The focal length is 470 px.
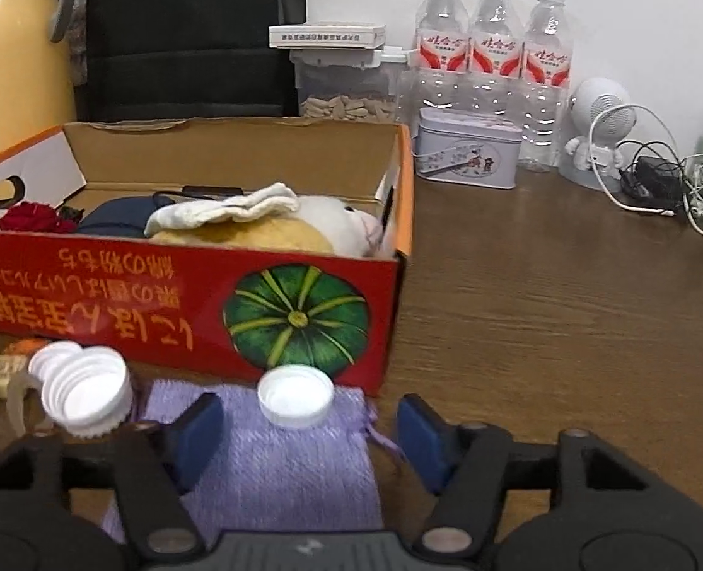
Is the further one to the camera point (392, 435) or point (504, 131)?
point (504, 131)

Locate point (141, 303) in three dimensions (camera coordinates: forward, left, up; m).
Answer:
(0.186, 0.089, -0.008)

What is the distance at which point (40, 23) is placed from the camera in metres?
0.34

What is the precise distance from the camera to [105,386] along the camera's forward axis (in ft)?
0.56

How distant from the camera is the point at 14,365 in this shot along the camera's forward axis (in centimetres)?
18.0

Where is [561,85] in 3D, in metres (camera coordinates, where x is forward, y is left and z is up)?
(0.463, -0.244, 0.227)

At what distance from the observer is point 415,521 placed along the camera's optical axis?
0.491 ft

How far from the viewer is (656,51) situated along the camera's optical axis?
0.46 metres

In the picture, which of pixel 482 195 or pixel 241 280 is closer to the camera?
pixel 241 280

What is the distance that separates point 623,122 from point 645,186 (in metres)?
0.08

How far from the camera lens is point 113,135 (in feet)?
1.24

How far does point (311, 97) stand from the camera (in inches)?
17.57

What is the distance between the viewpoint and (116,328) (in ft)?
0.64

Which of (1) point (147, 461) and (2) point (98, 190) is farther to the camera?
(2) point (98, 190)

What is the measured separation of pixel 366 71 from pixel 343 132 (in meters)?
0.10

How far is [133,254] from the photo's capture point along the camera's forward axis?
0.17 metres

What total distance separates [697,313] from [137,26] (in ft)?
2.00

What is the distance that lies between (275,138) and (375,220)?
150 mm

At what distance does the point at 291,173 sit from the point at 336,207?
0.469 ft

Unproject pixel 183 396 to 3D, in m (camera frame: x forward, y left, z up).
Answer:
(0.181, 0.069, -0.046)

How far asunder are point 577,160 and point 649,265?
21.9cm

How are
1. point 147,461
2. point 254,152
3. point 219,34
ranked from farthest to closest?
1. point 219,34
2. point 254,152
3. point 147,461

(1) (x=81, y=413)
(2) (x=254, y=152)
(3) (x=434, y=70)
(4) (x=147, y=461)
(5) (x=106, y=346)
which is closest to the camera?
(4) (x=147, y=461)
